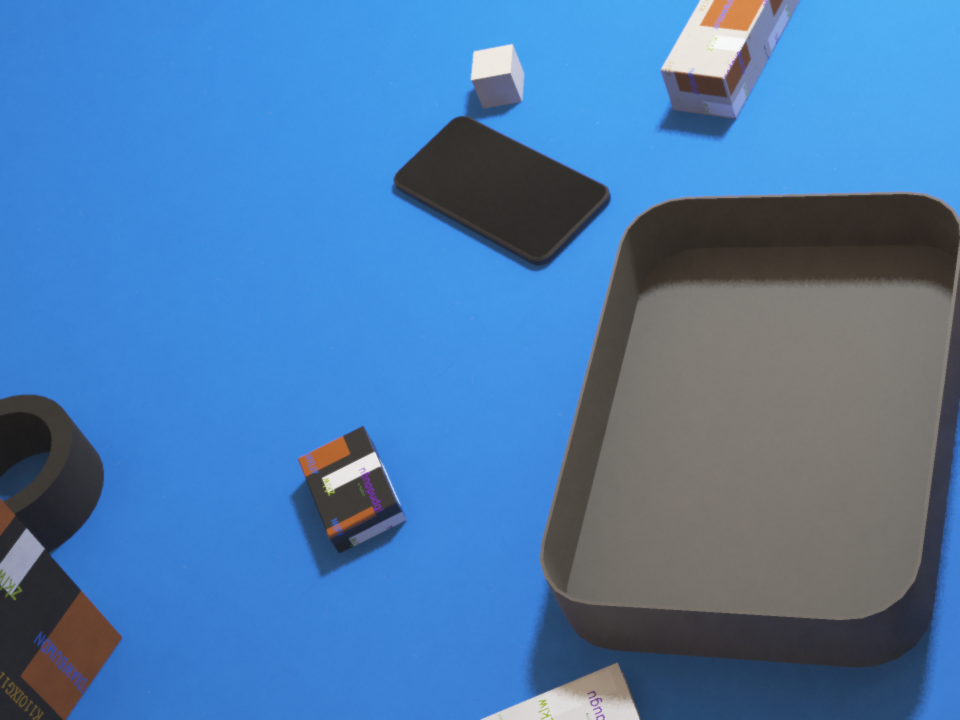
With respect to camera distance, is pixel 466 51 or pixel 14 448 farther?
pixel 466 51

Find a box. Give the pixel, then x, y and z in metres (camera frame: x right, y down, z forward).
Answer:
(351, 489), at (-0.081, 0.082, 1.224)

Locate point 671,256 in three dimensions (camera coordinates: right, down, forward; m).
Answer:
(0.128, -0.069, 1.287)

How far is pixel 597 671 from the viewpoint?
1098 mm

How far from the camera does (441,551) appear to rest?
119.9cm

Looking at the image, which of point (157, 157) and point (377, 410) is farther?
point (157, 157)

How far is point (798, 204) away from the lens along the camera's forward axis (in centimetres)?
122.5

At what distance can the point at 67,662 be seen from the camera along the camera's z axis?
3.924 feet

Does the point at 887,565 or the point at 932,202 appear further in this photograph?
the point at 932,202

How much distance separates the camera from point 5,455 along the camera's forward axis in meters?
1.350

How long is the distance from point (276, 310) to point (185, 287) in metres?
0.086

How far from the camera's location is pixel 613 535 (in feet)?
3.817

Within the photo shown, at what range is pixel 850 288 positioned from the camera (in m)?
1.224

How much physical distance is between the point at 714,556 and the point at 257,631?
0.291 metres

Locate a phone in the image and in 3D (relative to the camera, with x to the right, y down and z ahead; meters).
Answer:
(502, 189), at (0.016, -0.121, 1.367)

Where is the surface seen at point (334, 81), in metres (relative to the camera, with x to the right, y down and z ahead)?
(-0.114, -0.218, 1.510)

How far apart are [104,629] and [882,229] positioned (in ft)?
1.814

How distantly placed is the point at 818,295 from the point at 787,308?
21mm

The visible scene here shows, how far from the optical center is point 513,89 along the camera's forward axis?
4.661 feet
